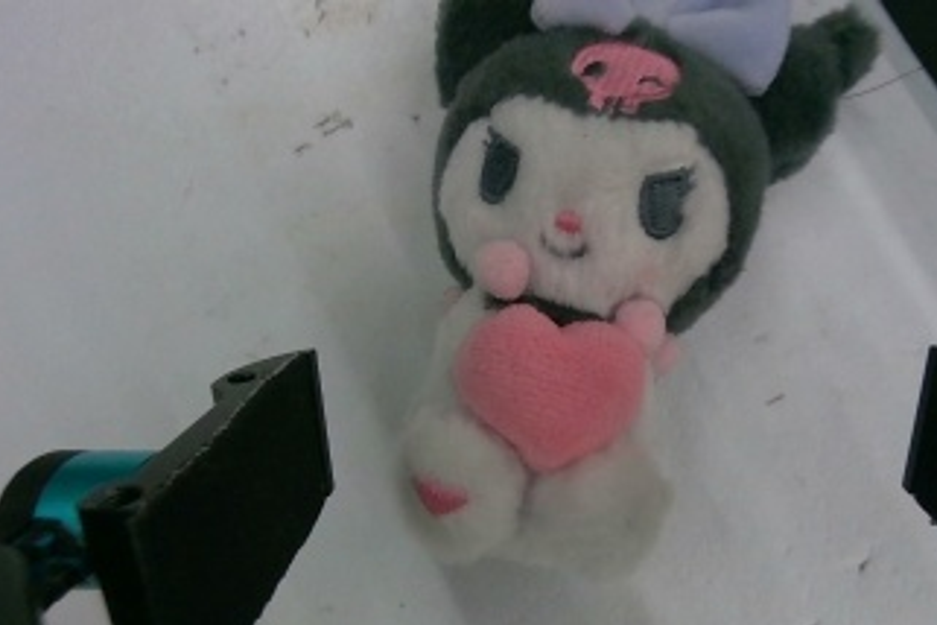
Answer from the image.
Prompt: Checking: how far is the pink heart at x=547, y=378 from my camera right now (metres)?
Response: Estimated at 0.096 m.

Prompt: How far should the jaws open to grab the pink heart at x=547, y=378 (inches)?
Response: Best guess: 1.0 in.

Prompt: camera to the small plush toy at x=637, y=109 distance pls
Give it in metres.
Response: The depth is 0.103 m.

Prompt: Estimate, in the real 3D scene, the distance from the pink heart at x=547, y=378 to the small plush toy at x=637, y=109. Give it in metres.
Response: I'd say 0.046 m.

